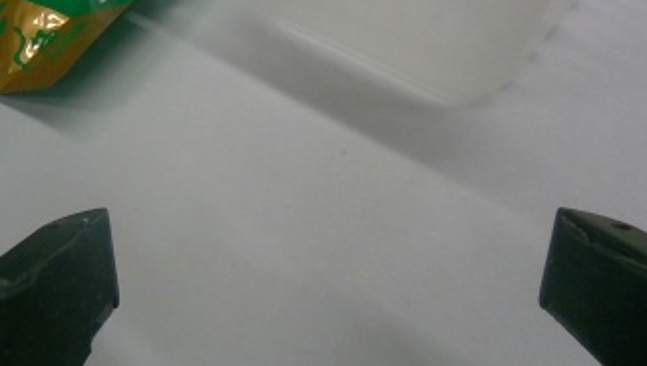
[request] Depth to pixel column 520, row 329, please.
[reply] About 14.2 cm from the camera.
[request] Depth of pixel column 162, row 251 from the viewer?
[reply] Somewhere near 15.5 cm.
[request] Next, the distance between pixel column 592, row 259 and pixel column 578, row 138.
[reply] Estimated: 12.6 cm.
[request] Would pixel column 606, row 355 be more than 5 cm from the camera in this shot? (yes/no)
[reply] yes
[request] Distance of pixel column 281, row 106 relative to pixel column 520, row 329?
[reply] My estimate is 12.8 cm.
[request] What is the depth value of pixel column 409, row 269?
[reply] Roughly 15.3 cm from the viewpoint.
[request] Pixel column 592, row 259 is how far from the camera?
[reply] Roughly 7.8 cm.
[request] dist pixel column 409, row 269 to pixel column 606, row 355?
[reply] It's about 7.9 cm.
